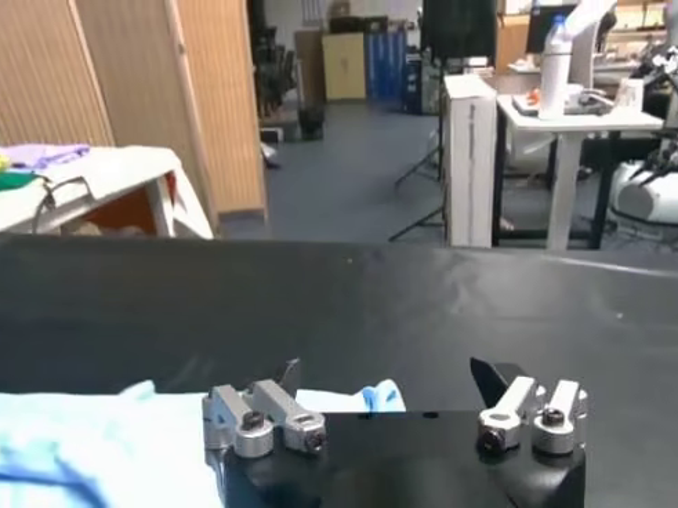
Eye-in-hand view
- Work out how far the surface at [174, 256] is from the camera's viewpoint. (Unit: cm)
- 60.3cm
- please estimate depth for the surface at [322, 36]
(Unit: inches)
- 291.1in
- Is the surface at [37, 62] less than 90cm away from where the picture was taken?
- nope
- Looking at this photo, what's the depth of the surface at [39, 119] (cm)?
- 224.8cm
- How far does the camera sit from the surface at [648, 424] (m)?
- 0.292m
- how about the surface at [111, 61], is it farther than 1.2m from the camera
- yep
